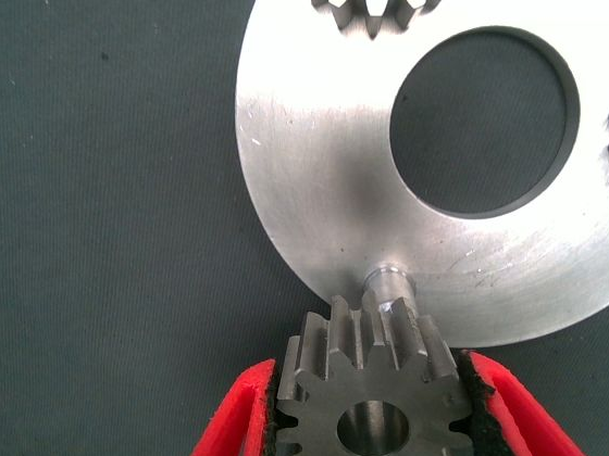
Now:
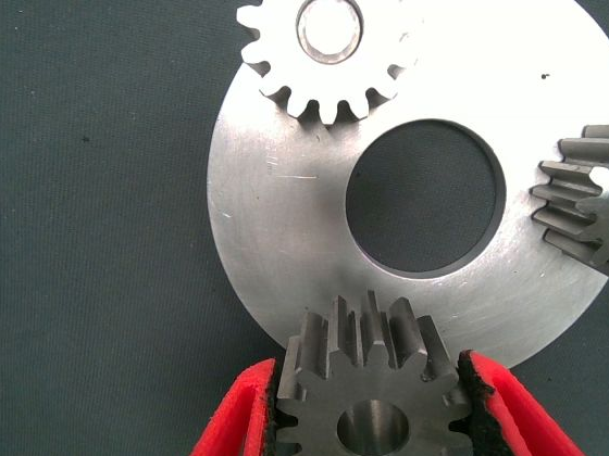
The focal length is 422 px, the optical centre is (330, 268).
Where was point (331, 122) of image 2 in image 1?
[378, 13]
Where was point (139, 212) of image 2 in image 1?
[163, 140]
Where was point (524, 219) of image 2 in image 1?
[600, 151]
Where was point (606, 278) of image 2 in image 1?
out of view
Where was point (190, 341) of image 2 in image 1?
[217, 285]
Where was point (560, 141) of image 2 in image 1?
out of view
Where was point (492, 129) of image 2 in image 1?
[568, 38]
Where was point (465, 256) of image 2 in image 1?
[525, 196]
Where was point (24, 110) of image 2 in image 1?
[39, 23]
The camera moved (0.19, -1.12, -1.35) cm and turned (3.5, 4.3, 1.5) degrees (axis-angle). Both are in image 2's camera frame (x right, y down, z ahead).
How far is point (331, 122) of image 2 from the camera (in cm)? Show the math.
In image 1: (378, 13)
Lens distortion: small
With the camera's turn undone = (378, 13) rotated by (-3.5, -4.3, -1.5) degrees = (339, 47)
Shift in y = 47 - 122 = -75 px
Pixels from centre = 47 - 268 = -221 px
Depth = (focal length * move down - pixels from centre * move ahead) / shift = (422 * (-1.12) - (-221) * (-1.35)) / (-75) = (-472.64 - 298.35) / (-75) = -770.99 / (-75) = 10.3 cm
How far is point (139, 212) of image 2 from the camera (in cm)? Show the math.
In image 1: (163, 140)
Lens distortion: small
With the camera's turn undone = (163, 140) rotated by (-3.5, -4.3, -1.5) degrees = (125, 169)
Shift in y = 169 - 212 = -43 px
Pixels from centre = 169 - 268 = -99 px
Depth = (focal length * move down - pixels from centre * move ahead) / shift = (422 * (-1.12) - (-99) * (-1.35)) / (-43) = (-472.64 - 133.65) / (-43) = -606.29 / (-43) = 14.1 cm
